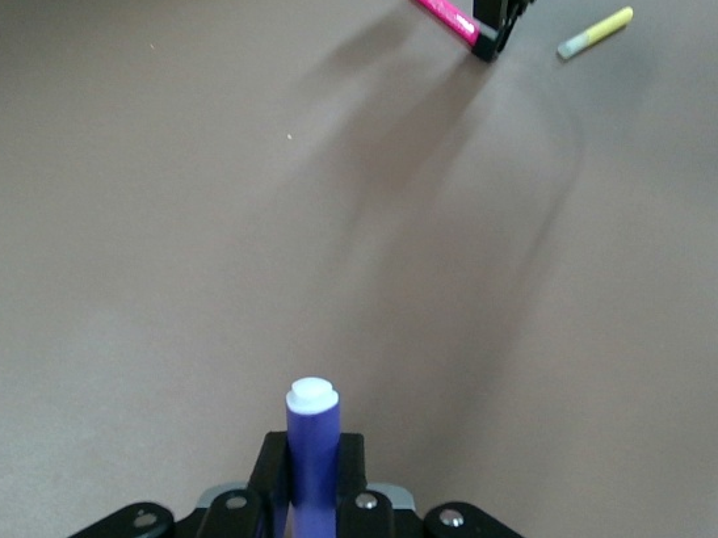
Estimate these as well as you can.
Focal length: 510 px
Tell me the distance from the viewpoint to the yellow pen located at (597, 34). 515 mm
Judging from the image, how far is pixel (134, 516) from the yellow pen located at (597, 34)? 576 mm
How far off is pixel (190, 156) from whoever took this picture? 350 mm
